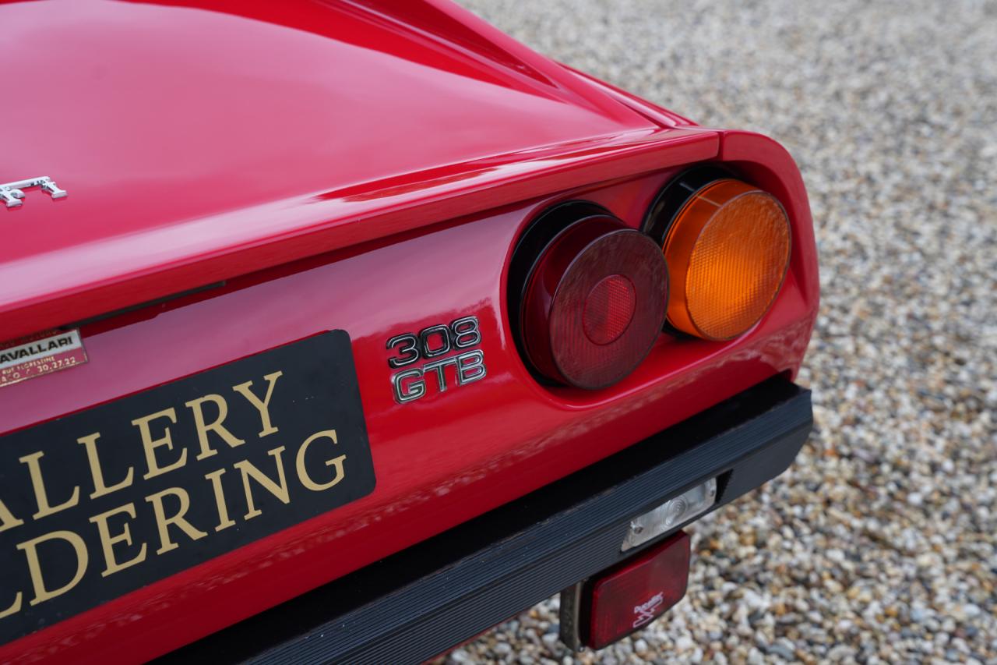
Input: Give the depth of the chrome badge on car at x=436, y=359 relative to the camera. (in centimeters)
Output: It's roughly 94.6 centimeters from the lens.
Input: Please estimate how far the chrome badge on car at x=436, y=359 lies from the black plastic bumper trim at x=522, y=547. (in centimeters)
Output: Close to 16.8 centimeters.
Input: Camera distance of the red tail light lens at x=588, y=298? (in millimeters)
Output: Estimated at 980 millimeters.
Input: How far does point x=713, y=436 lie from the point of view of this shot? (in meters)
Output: About 1.100 meters.
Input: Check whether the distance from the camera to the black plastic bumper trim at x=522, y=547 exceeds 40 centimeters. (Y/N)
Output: Y
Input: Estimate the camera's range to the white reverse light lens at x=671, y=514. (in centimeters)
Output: 110.2 centimeters, roughly.
